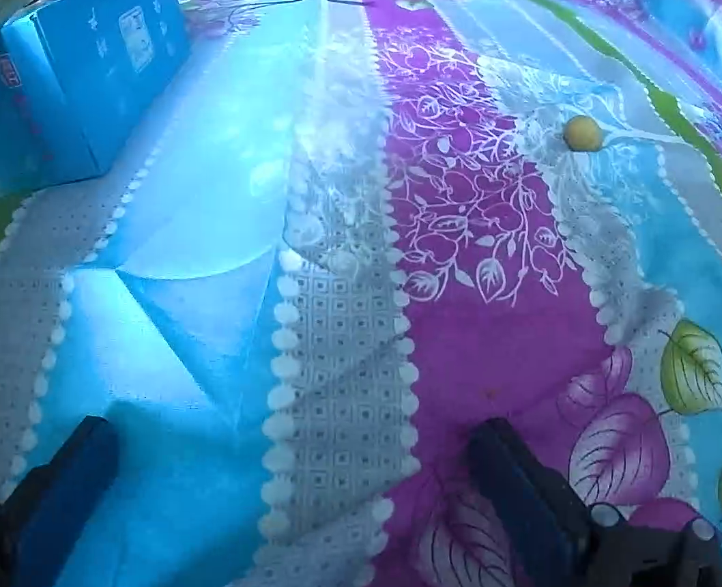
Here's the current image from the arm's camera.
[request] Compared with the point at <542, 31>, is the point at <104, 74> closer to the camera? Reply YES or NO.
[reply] YES
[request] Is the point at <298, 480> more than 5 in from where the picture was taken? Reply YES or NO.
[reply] NO
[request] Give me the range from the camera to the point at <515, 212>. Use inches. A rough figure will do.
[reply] 6
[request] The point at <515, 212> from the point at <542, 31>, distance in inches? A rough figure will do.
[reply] 13
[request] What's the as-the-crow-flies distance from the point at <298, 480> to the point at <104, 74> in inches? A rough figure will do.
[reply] 7
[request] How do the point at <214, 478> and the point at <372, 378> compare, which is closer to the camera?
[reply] point at <214, 478>
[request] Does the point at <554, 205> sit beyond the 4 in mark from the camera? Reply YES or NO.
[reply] YES
